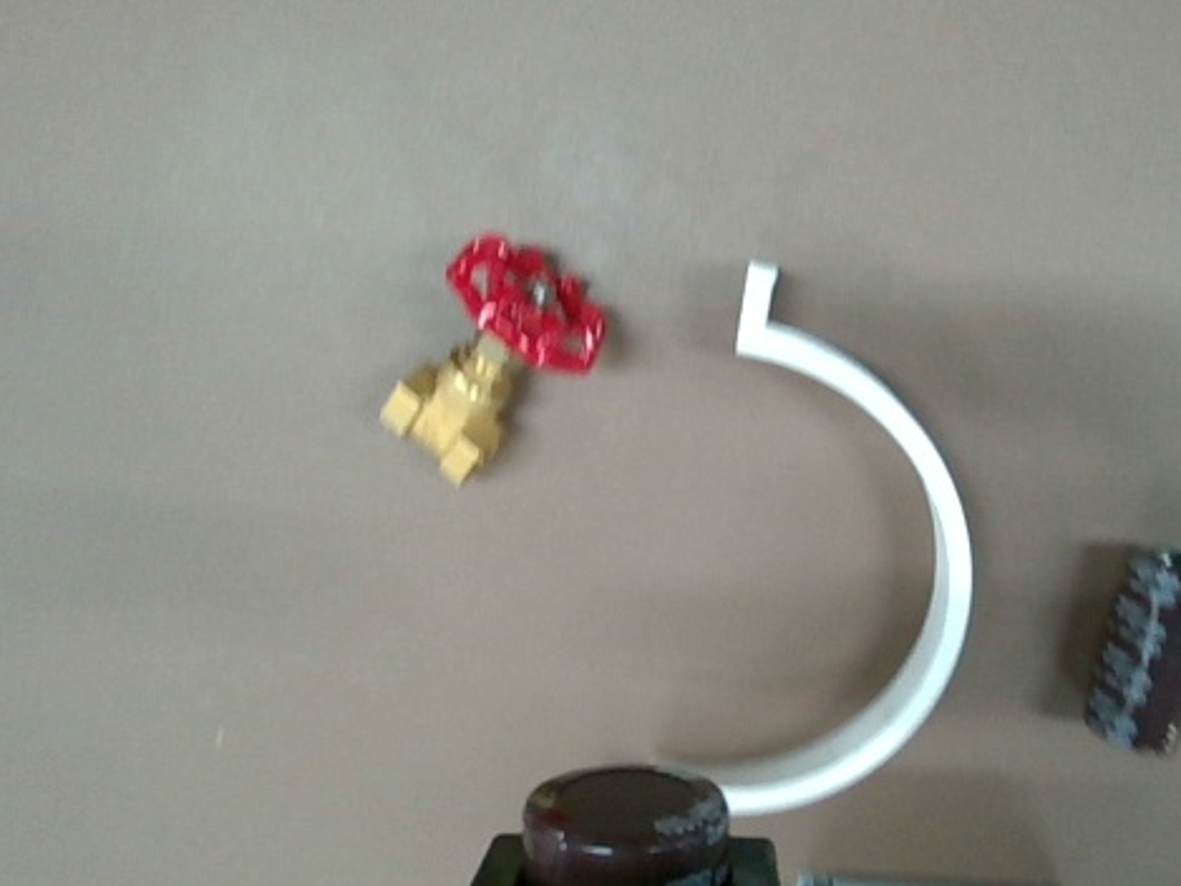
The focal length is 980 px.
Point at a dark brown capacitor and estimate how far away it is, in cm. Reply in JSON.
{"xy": [1172, 595], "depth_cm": 29.7}
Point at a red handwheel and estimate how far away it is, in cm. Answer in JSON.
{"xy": [540, 308], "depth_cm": 28.3}
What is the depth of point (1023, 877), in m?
0.36
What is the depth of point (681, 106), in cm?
29.7
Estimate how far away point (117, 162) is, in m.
0.32
